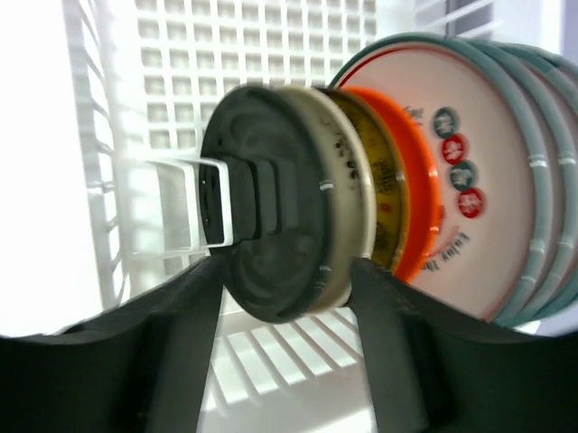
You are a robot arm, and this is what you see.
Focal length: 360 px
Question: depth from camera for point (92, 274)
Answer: 14.0 cm

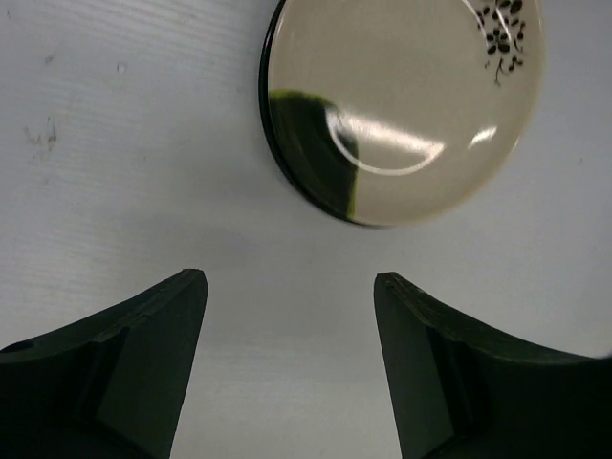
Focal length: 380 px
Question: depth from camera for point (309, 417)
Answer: 28.2 cm

